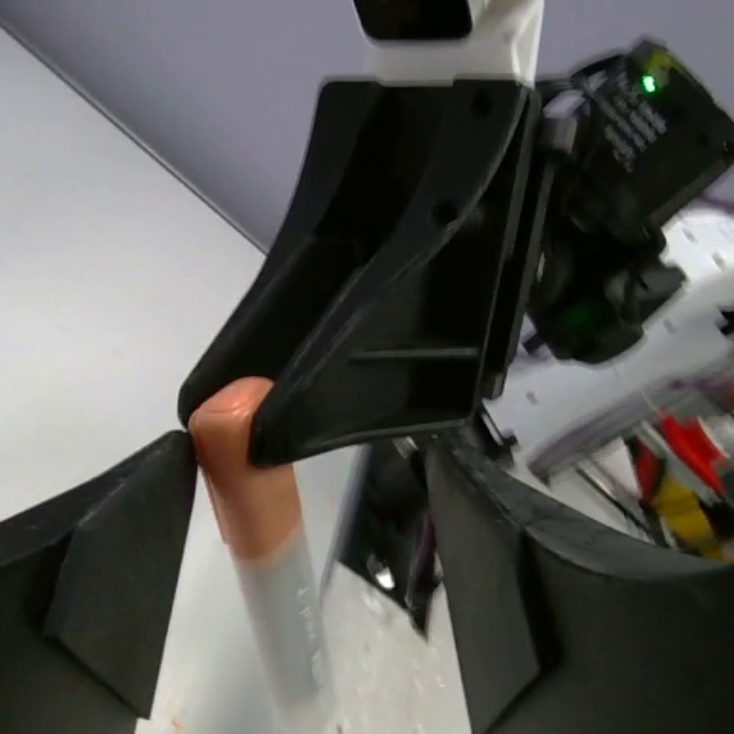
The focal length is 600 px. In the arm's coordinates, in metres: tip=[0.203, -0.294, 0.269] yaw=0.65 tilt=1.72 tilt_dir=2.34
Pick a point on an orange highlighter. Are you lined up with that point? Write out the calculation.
Orange highlighter: at (254, 500)
Going straight down, the gripper lands at: (311, 440)
Gap right in the image ~ -0.005 m
Gap up in the image ~ -0.011 m
Image right, in the arm's axes = (cos(yaw), sin(yaw)) = (cos(0.65), sin(0.65)) = (0.796, 0.605)
Image up, in the arm's axes = (-sin(yaw), cos(yaw)) = (-0.605, 0.796)
Move = gap right * image right + gap up * image up = -0.005 * (0.796, 0.605) + (-0.011) * (-0.605, 0.796) = (0.003, -0.012) m
Goal = tip + move = (0.203, -0.294) + (0.003, -0.012) = (0.206, -0.306) m
Length of the move = sqrt(0.003**2 + (-0.012)**2) = 0.012 m
Lined up (within 0.02 m)? 0.012 < 0.02, so yes
